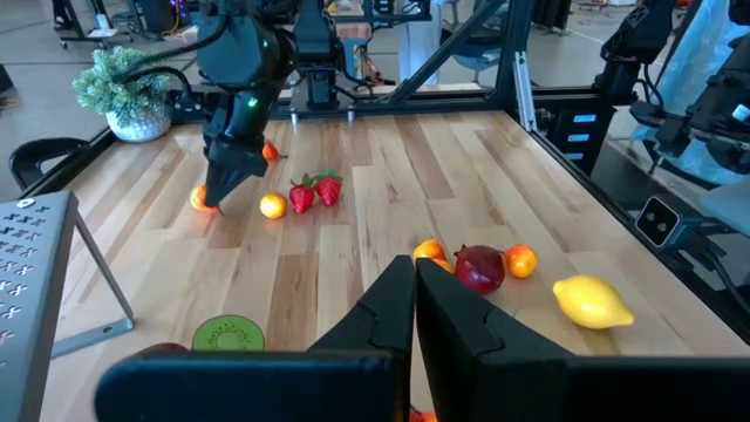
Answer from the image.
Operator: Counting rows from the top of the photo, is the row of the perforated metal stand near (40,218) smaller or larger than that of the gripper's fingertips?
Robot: Smaller.
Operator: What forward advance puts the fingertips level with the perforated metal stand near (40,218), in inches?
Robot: 5.0 inches.
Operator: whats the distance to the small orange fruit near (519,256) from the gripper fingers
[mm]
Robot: 293 millimeters.
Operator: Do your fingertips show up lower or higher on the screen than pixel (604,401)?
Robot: Higher.
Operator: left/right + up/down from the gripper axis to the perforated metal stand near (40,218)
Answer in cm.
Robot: Left: 22.6 centimeters, then down: 2.9 centimeters.
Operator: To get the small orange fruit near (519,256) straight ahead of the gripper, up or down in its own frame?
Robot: Down.
